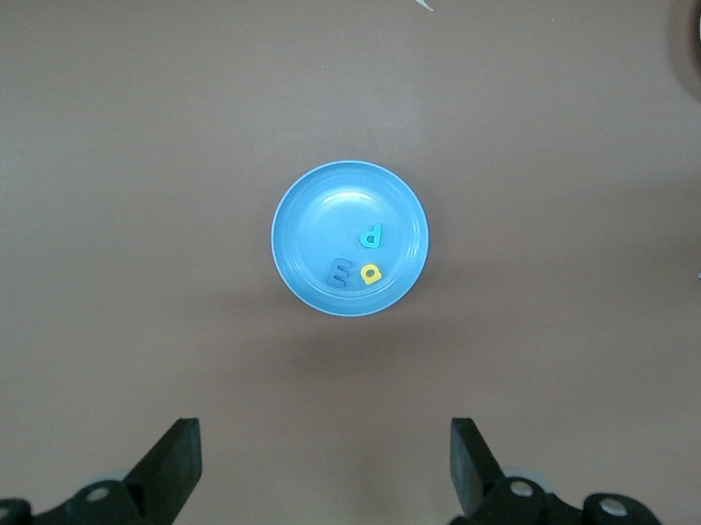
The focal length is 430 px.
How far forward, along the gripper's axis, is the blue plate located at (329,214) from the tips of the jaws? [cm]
39.4cm
